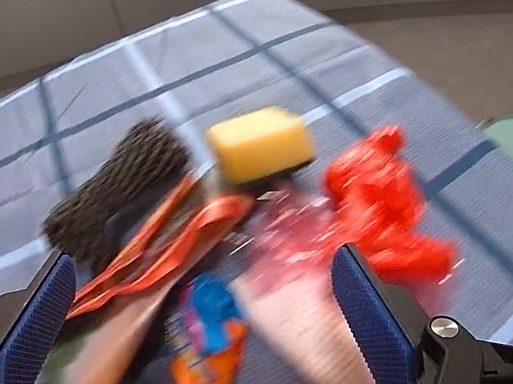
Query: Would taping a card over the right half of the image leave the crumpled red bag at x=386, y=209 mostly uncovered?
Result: no
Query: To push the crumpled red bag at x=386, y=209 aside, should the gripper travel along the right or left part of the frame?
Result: right
